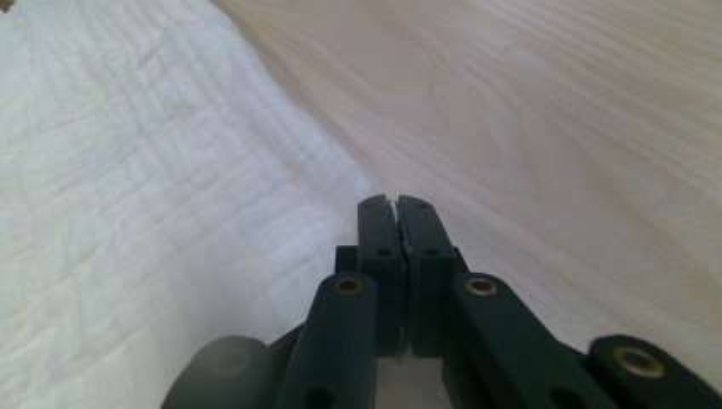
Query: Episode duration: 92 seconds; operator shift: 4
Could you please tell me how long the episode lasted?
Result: 92 seconds
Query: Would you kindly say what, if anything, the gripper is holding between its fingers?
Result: The gripper doesn't appear to be holding anything, as its fingers are closed together.
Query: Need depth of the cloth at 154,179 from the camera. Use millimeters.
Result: 140
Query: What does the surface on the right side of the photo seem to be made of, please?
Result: Light-coloured wood or wood-effect laminate
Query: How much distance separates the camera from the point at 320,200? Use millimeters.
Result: 109
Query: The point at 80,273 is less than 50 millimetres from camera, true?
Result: Nope.
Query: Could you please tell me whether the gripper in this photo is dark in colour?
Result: Yes, the gripper is black.
